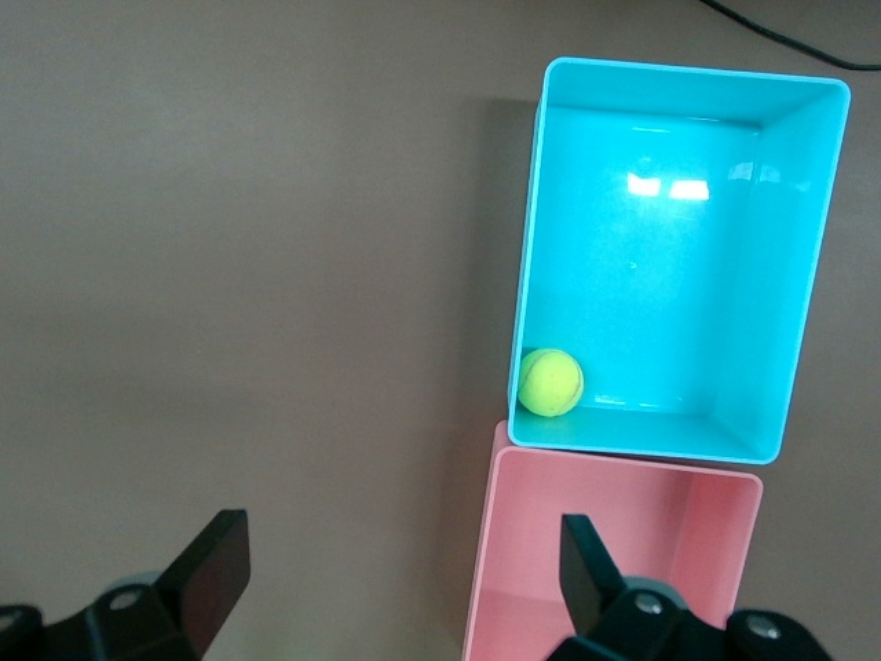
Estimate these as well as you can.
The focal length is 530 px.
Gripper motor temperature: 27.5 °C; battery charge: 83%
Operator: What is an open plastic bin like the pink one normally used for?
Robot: It is normally used for storing and carrying things.
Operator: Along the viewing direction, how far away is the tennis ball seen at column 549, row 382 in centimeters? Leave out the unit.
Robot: 50.3
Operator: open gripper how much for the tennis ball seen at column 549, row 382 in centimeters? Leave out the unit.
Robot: 6.2
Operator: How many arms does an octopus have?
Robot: An octopus has eight arms.
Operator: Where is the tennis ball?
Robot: In the blue bin
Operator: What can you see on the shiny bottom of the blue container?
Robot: There are bright white reflections of light on it.
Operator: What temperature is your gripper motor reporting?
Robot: 27.5 °C
